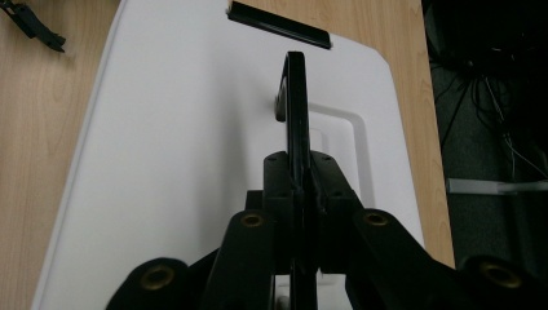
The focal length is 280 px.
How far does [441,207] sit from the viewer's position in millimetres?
399

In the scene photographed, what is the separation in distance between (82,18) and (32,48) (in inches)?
2.04

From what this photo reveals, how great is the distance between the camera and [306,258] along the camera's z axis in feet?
0.280

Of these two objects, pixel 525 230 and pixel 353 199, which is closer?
pixel 353 199

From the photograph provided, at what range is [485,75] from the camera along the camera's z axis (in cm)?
144.0

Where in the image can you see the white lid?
(181, 160)

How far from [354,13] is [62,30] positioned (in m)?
0.353

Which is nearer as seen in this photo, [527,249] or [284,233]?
[284,233]

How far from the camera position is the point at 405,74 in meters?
0.415

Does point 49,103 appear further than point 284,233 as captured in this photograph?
Yes

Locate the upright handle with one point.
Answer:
[295, 91]

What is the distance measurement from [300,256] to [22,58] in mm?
306

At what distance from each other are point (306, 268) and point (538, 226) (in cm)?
196.9

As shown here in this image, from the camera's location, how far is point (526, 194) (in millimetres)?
1463

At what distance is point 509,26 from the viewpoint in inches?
45.21

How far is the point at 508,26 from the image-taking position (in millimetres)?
1151

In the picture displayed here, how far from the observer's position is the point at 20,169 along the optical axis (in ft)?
0.773

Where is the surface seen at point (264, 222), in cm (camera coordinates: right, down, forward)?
(-0.2, 1.7, 6.8)

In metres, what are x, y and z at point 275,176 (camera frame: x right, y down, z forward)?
(0.001, 0.007, 0.089)
